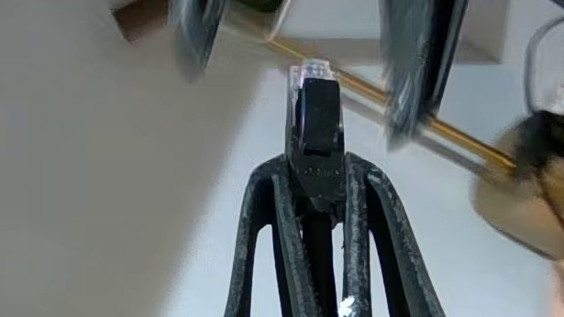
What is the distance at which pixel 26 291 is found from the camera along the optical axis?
43.4 cm

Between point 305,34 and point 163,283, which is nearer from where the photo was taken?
point 163,283

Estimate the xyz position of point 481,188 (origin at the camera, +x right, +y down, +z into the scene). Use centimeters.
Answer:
(21.3, 3.3, 64.7)

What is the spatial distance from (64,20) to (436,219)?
0.421 m

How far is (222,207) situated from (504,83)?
48.5 centimetres

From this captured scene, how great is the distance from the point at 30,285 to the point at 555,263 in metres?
0.514

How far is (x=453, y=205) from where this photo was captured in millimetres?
640

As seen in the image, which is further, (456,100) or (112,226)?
(456,100)

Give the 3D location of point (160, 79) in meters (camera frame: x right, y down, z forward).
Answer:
(-0.120, -0.077, 0.592)

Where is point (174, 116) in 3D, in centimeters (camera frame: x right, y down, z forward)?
(-10.2, -3.9, 57.3)

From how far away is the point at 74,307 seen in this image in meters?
0.441

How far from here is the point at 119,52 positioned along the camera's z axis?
0.592 m

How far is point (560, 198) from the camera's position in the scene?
568mm

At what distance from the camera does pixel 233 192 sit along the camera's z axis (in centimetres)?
55.3

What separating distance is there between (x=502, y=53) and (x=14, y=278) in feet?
2.196

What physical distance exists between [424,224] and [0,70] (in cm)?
42.9

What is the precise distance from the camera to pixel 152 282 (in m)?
0.475

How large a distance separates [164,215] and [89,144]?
0.093 metres

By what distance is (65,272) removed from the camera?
0.453 meters

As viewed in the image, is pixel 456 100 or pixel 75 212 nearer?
pixel 75 212

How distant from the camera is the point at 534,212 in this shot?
584 millimetres
